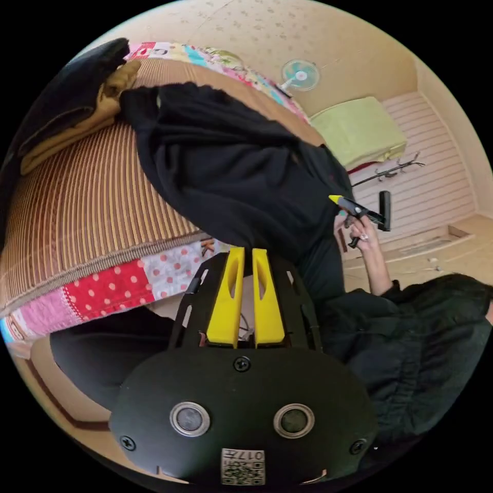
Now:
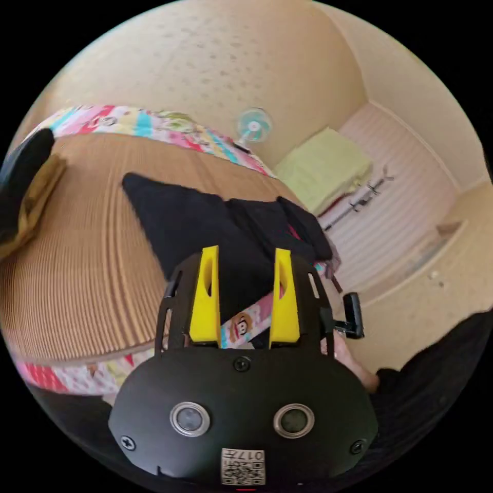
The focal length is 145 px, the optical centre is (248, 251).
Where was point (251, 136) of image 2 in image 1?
[294, 83]
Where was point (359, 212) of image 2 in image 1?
[381, 182]
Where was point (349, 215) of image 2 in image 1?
[372, 182]
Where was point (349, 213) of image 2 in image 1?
[373, 180]
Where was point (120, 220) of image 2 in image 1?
hidden
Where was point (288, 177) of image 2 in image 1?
[321, 129]
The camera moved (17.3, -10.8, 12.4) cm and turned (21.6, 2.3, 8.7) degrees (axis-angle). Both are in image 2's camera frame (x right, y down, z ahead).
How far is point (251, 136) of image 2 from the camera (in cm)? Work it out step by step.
Match in image 1: (294, 83)
Lens distortion: too large to triangulate
Depth: about 126.7 cm
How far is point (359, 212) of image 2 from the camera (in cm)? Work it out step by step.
Match in image 1: (381, 182)
Lens distortion: too large to triangulate
Depth: about 203.5 cm
